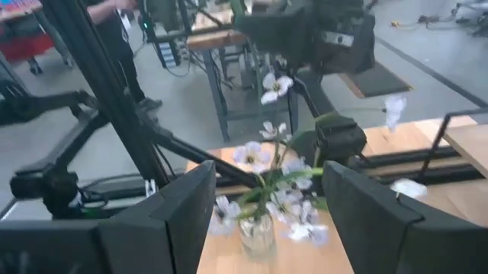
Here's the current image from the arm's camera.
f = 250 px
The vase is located 15 inches from the end effector's fingertips.
